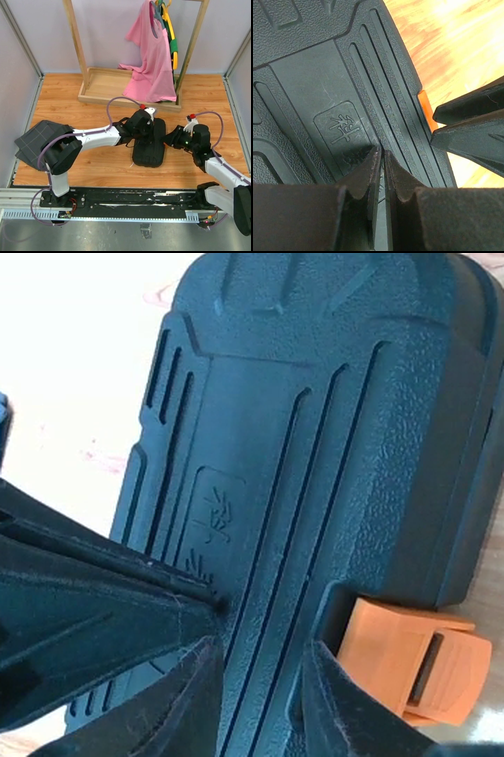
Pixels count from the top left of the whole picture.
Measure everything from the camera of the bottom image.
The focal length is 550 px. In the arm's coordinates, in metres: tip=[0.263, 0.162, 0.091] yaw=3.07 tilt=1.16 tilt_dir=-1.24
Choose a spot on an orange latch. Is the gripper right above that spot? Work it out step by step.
Orange latch: at (415, 656)
Where the gripper would land: (296, 652)
Offset right in the picture ≈ 0.027 m
Offset up in the picture ≈ -0.001 m
Picture right, in the arm's axes = (cos(yaw), sin(yaw)) = (cos(3.07), sin(3.07)) = (-0.997, 0.072)
Picture up, in the arm's axes = (-sin(yaw), cos(yaw)) = (-0.072, -0.997)
Move = offset right · picture right + offset up · picture up = 0.027 · (-0.997, 0.072) + (-0.001) · (-0.072, -0.997) = (-0.027, 0.003) m
Goal = tip + move = (0.263, 0.162) + (-0.027, 0.003) = (0.236, 0.165) m
Distance to move = √((-0.027)² + 0.003²) = 0.027 m
Lined up (within 0.02 m)? 0.027 ≥ 0.02, so no
